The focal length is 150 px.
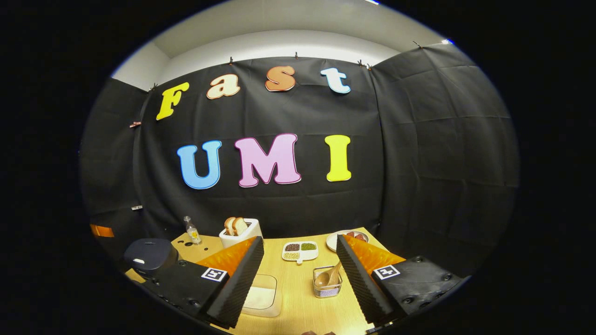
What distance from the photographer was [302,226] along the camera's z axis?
852mm

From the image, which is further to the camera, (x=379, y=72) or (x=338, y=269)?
(x=379, y=72)

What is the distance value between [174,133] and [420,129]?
1.61 metres

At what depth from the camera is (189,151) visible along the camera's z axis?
2.472ft

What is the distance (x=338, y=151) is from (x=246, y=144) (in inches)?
21.83

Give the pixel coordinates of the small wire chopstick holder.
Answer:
(327,284)

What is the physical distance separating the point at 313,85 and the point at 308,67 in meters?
0.23

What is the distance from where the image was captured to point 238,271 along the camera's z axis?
72 mm

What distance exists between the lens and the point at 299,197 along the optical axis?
0.85 metres

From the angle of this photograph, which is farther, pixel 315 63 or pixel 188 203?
pixel 315 63

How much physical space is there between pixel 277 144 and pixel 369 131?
645 mm

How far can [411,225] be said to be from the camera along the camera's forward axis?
0.69m

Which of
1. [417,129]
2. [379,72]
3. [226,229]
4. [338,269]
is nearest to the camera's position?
[338,269]

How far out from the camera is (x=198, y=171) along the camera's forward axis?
0.77 meters

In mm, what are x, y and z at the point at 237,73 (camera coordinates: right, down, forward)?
(-440, -793, 773)

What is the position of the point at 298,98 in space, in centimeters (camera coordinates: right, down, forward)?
(-0.2, -54.0, 86.9)

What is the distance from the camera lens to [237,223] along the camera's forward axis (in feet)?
1.76

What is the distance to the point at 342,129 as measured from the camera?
2.969 ft
